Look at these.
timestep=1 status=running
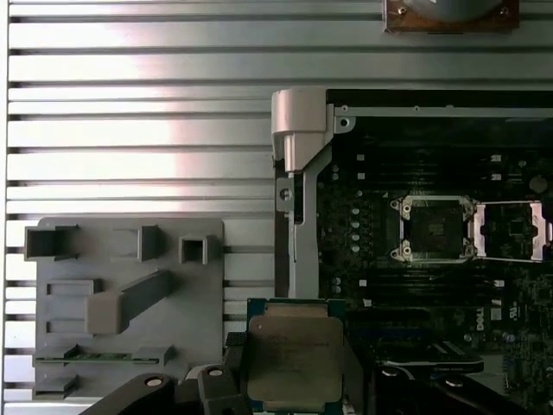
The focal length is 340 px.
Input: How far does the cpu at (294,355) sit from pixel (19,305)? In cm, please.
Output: 40.5 cm
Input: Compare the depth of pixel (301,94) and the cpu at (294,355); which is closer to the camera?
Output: the cpu at (294,355)
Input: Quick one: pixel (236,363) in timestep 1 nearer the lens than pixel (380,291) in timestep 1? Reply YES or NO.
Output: YES
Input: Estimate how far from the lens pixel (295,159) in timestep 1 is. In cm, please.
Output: 23.9 cm
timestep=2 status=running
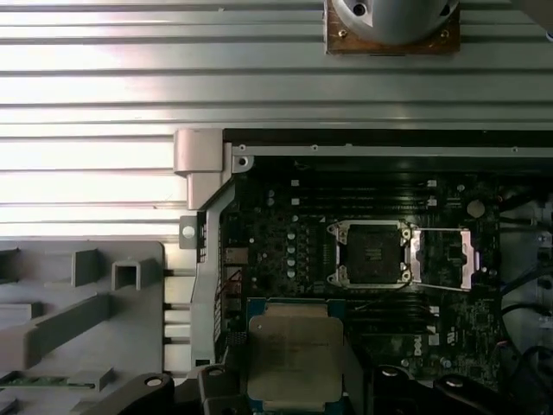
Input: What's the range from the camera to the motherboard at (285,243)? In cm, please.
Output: 38.1 cm
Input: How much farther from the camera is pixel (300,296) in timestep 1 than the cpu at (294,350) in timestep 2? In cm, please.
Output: 8.0 cm
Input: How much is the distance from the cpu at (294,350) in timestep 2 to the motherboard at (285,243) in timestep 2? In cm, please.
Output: 23.1 cm
